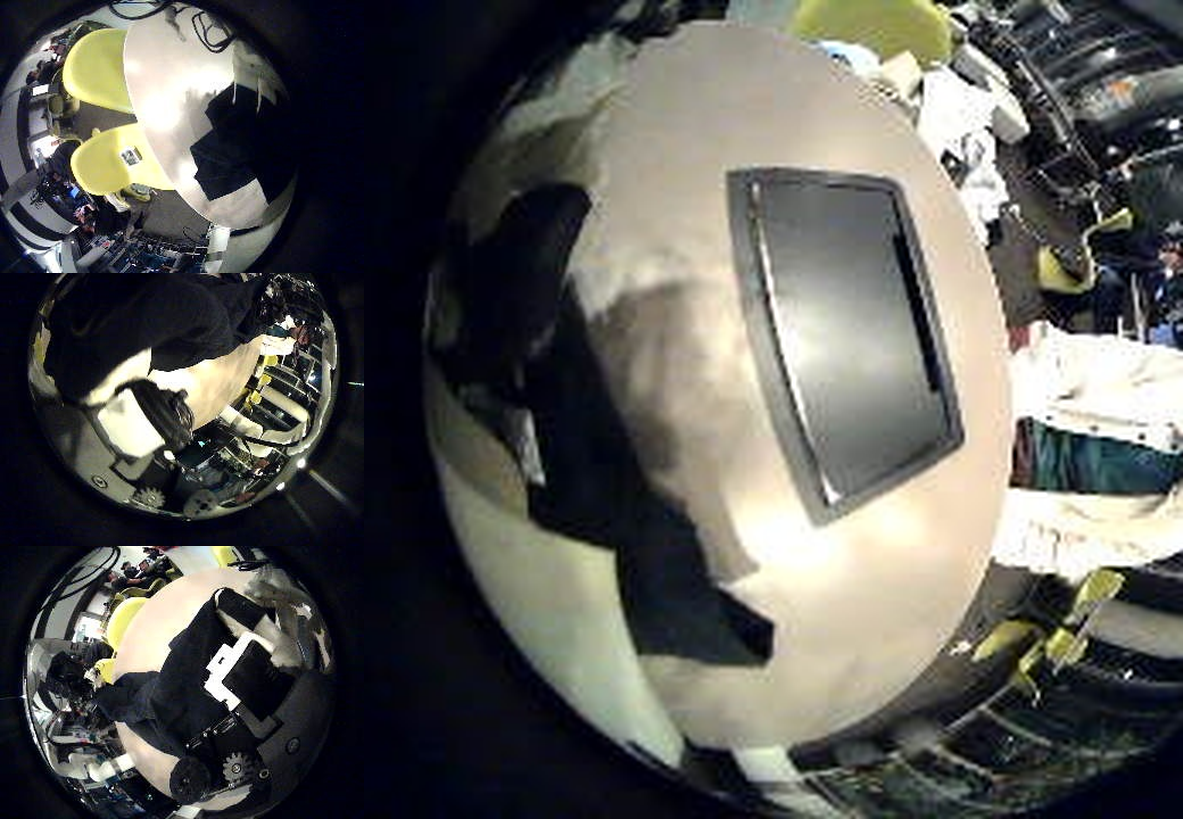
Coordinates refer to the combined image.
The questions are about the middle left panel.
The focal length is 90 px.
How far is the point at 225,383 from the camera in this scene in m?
0.30

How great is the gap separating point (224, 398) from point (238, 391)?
14.3cm

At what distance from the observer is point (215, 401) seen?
0.31m

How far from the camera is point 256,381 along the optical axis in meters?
2.47

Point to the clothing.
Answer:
[148,319]

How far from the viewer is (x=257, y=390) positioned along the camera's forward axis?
217.2cm

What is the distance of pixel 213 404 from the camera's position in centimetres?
30.6

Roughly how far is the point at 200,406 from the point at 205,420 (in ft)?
0.42

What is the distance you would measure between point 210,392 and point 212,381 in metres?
0.04

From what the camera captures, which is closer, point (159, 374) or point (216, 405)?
point (159, 374)

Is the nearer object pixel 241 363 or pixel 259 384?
pixel 241 363

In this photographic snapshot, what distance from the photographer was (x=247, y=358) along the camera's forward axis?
337 millimetres

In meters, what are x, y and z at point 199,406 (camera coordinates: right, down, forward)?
(0.053, 0.135, 0.260)

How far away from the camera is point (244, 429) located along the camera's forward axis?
34.3 centimetres

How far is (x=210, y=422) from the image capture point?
0.51 m

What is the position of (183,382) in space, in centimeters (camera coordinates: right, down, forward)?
(0.1, 3.9, 19.0)

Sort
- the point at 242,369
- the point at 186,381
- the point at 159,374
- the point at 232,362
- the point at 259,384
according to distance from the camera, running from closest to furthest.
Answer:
1. the point at 159,374
2. the point at 186,381
3. the point at 232,362
4. the point at 242,369
5. the point at 259,384

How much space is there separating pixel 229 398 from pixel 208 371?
0.883 ft
